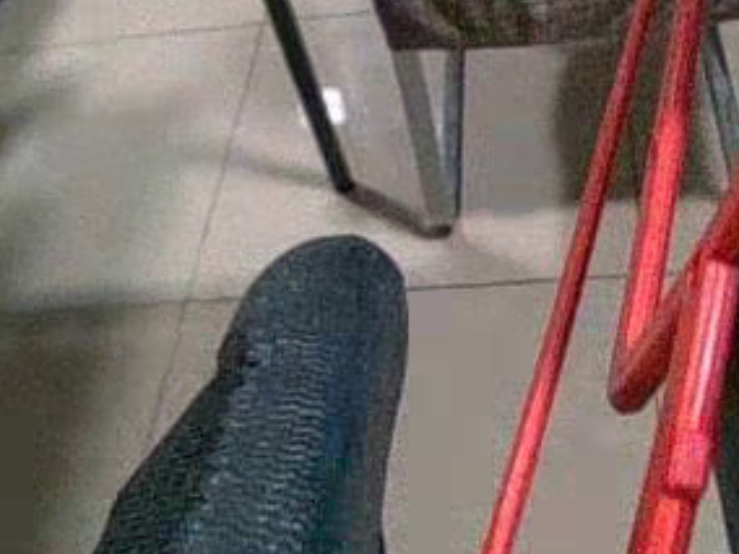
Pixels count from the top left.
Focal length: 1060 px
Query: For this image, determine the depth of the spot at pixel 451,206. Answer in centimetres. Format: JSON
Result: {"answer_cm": 125.8}
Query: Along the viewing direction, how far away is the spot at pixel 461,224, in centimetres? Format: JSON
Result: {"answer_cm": 128.3}
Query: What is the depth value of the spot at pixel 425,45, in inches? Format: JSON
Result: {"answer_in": 41.2}
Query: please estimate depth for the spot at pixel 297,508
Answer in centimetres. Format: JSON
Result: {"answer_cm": 6.3}
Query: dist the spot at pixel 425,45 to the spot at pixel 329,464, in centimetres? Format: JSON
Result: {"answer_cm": 101.1}
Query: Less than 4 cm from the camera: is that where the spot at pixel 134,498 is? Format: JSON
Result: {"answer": false}
